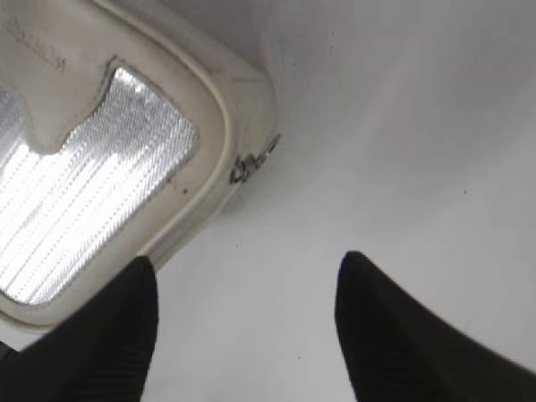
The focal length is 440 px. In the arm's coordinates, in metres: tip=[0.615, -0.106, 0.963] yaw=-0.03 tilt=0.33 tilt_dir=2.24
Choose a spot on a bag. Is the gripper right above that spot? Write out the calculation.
Bag: pixel (72, 179)
Where the gripper would land: (299, 191)
Error right in the image ≈ -0.080 m
Error up in the image ≈ 0.024 m
Image right, in the arm's axes = (cos(yaw), sin(yaw)) = (cos(-0.03), sin(-0.03)) = (1.000, -0.030)
Image up, in the arm's axes = (-sin(yaw), cos(yaw)) = (0.030, 1.000)
Move = error right × image right + error up × image up = -0.080 × (1.000, -0.030) + 0.024 × (0.030, 1.000) = (-0.079, 0.026) m
Goal = tip + move = (0.615, -0.106) + (-0.079, 0.026) = (0.536, -0.080) m
Distance to move = √((-0.079)² + 0.026²) = 0.083 m
Lined up (within 0.02 m)? 0.083 ≥ 0.02, so no
